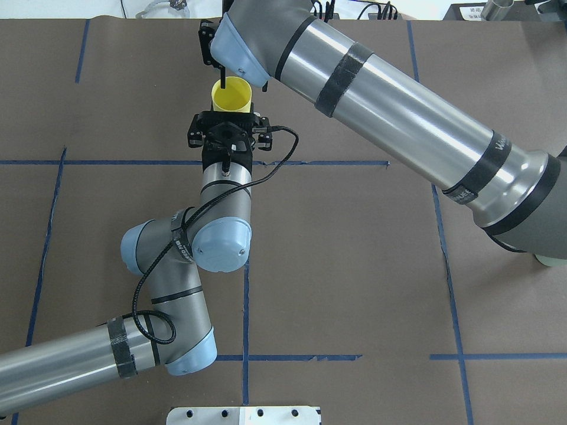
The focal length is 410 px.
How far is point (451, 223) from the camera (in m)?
0.854
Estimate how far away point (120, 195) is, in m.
0.867
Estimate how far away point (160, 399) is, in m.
0.732
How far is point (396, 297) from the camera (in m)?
0.798
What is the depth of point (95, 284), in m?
0.801
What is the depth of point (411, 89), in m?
0.408
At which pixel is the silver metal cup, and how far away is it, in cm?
(493, 10), 107.7 cm
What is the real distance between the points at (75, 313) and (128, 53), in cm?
61.6
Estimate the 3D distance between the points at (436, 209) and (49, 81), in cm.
92.1
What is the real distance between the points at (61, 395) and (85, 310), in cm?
28.3
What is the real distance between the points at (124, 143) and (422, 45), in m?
0.751
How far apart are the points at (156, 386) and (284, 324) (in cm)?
25.5
